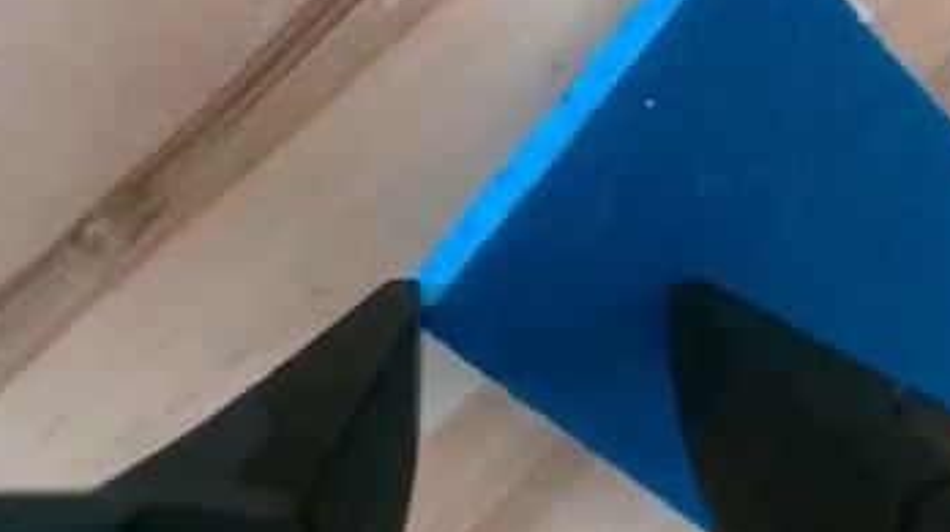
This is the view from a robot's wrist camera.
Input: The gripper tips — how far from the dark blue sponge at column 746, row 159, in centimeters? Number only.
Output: 3.1
